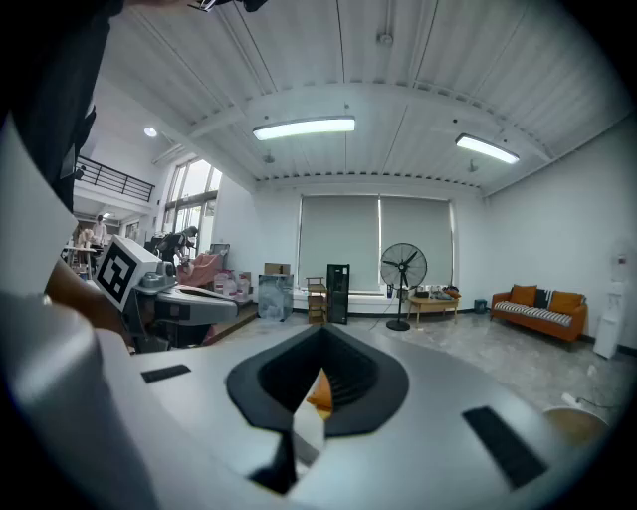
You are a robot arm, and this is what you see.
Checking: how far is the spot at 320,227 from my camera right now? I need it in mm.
3258 mm

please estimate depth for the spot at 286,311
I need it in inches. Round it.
104 in

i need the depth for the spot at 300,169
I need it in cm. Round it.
286 cm

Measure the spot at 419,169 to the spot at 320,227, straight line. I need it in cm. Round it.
238 cm

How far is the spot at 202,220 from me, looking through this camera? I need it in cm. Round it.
396 cm

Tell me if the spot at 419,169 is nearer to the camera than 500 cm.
Yes

